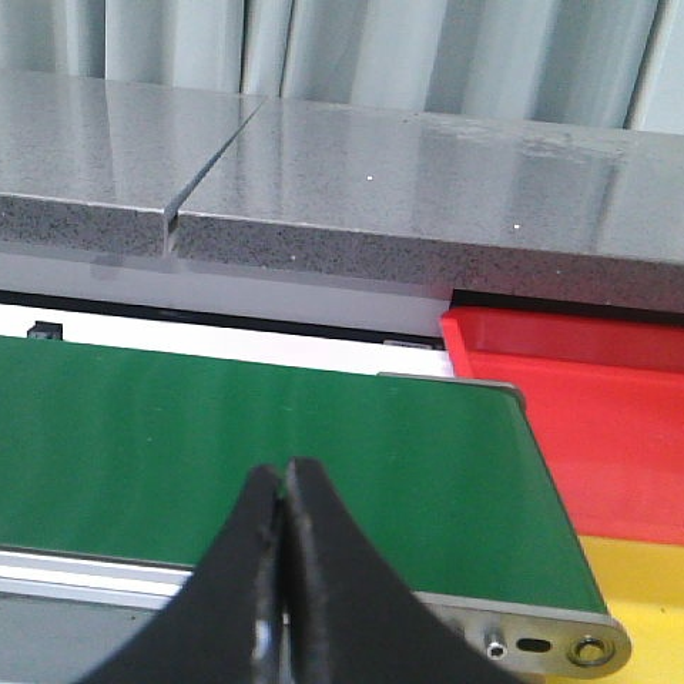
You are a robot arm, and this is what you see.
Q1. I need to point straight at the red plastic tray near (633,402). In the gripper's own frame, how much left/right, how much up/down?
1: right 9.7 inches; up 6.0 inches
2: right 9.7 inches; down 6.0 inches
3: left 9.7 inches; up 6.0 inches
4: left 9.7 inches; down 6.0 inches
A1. 2

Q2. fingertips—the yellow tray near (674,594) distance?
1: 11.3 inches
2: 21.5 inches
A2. 1

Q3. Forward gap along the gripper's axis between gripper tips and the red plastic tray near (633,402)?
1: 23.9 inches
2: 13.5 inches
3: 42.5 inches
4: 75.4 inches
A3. 2

